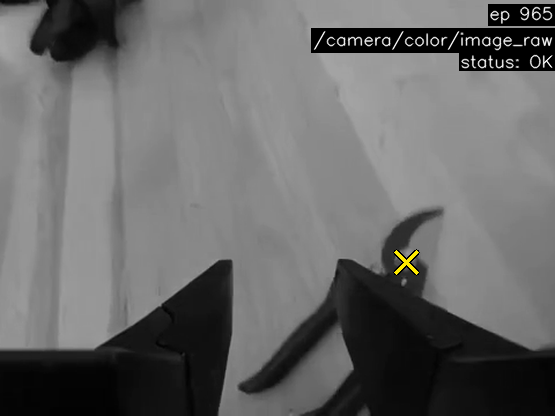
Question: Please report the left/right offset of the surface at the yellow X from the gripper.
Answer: The sideways correction needed to align the end effector with the surface at the yellow X is 86 millimeters to the right.

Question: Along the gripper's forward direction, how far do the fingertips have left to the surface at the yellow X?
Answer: The axial distance from the jaws to the surface at the yellow X is 102 millimeters.

